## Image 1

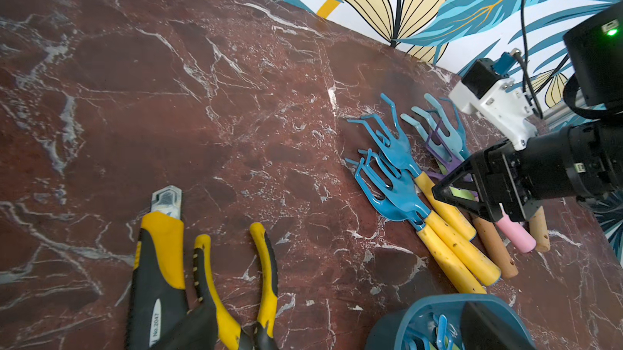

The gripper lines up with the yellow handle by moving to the right.
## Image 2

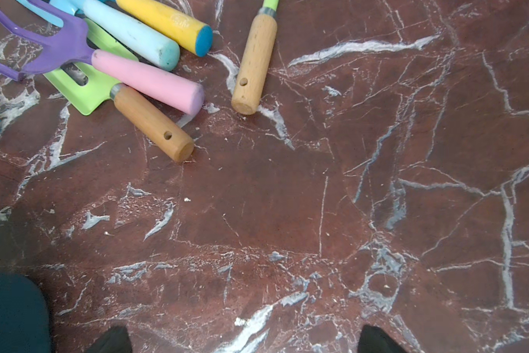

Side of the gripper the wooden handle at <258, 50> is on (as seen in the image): right
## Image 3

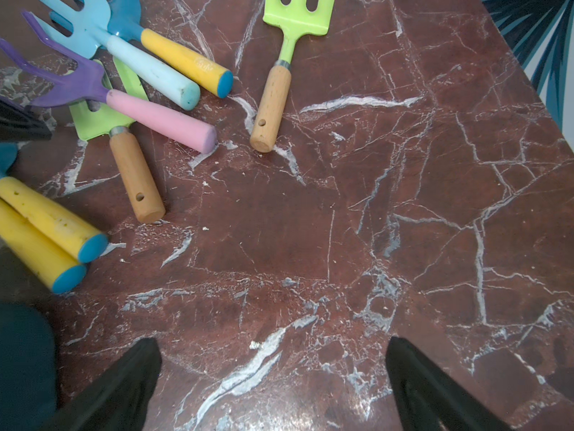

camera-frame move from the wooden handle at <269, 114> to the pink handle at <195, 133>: 0.066 m to the left, 0.018 m down and 0.005 m back
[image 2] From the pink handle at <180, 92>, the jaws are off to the right as seen in the photo.
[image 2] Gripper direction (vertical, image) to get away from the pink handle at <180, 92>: down.
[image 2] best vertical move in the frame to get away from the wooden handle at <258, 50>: down
